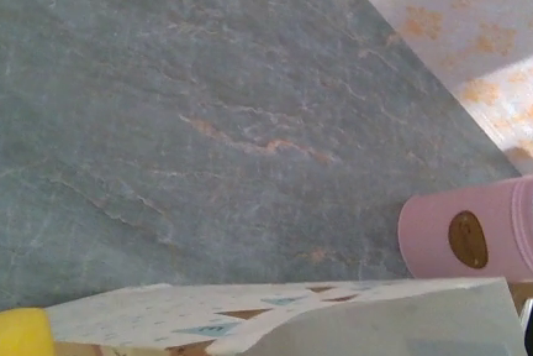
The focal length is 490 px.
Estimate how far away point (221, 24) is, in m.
0.463
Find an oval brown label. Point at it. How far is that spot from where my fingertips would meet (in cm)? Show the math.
Where the fingertips would meet: at (287, 319), depth ~ 9.4 cm
Oval brown label: at (466, 237), depth ~ 48.5 cm
Ahead = object depth - fingertip depth = 48.5 - 9.4 = 39.1 cm
Right of the fingertips ~ 18.5 cm
Down from the fingertips ~ 6.4 cm
Distance = sqrt(ahead**2 + right**2 + down**2) = sqrt(39.1**2 + 18.5**2 + 6.4**2) = 43.7 cm
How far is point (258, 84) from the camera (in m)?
0.474
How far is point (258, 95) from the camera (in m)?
0.471
